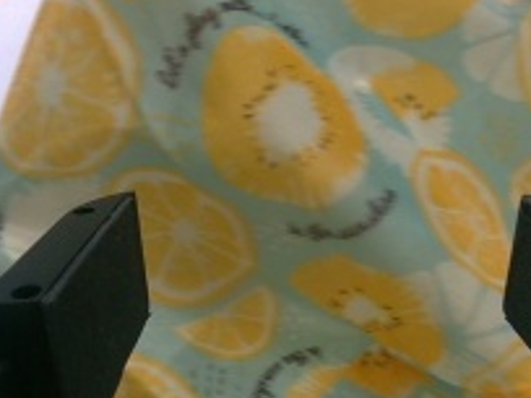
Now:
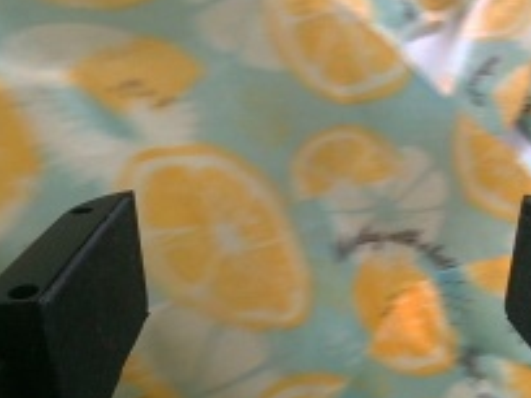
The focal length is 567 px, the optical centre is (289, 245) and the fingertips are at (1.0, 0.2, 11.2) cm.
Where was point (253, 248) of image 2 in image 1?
[488, 238]
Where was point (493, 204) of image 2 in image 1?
out of view
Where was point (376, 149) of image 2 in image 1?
out of view
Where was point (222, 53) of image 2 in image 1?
[477, 82]
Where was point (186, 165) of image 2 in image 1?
[440, 165]
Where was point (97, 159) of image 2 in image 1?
[395, 150]
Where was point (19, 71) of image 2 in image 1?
[343, 77]
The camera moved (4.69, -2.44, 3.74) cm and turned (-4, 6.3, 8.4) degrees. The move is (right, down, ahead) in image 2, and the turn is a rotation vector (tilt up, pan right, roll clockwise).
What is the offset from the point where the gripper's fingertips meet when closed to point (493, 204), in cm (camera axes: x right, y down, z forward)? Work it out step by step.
Match in image 1: out of view, so can't triangulate
Estimated depth ≈ 18.1 cm
Right of the camera = (x − centre x) × depth ÷ focal length = (493 − 289) × 18.1 ÷ 567 = 6.5 cm
Down from the camera = (y − centre y) × depth ÷ focal length = (204 − 245) × 18.1 ÷ 567 = -1.3 cm
From the fingertips = (right, down, depth) − fingertips = (6.5, -1.3, 18.1) − (1.0, 0.2, 11.2) = (5.5, -1.5, 6.9) cm
If I closed now, would that point be between the fingertips? no
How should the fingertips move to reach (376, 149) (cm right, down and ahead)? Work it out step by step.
Match in image 1: out of view, so can't triangulate
Estimated depth ≈ 16.3 cm
Right of the camera = (x − centre x) × depth ÷ focal length = (376 − 289) × 16.3 ÷ 567 = 2.5 cm
Down from the camera = (y − centre y) × depth ÷ focal length = (149 − 245) × 16.3 ÷ 567 = -2.8 cm
From the fingertips = (right, down, depth) − fingertips = (2.5, -2.8, 16.3) − (1.0, 0.2, 11.2) = (1.5, -3.0, 5.1) cm
If I closed now, would that point be between the fingertips? no
